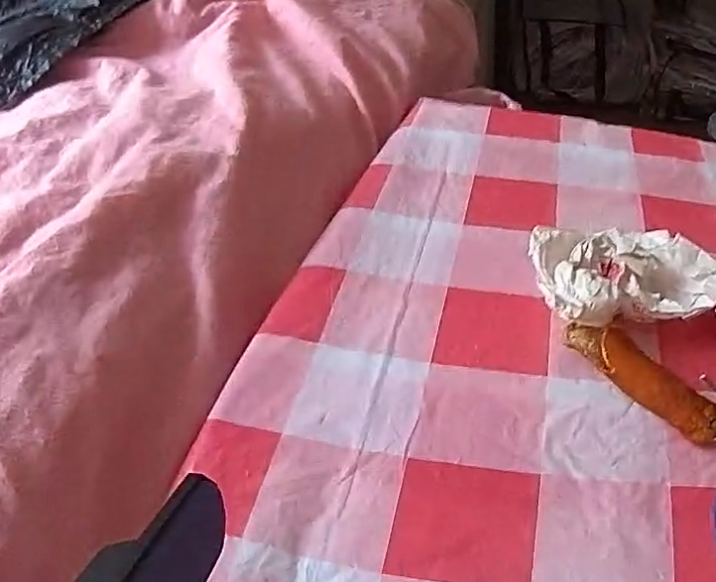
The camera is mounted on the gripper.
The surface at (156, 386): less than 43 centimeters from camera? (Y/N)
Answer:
Y.
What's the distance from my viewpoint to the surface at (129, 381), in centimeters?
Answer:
Approximately 27 centimeters.
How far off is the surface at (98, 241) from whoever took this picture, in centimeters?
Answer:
Approximately 31 centimeters.
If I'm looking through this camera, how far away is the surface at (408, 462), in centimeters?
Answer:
Approximately 25 centimeters.
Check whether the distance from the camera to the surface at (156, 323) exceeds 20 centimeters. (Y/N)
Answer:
Y.
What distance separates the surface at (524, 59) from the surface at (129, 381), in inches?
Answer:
Approximately 51 inches.
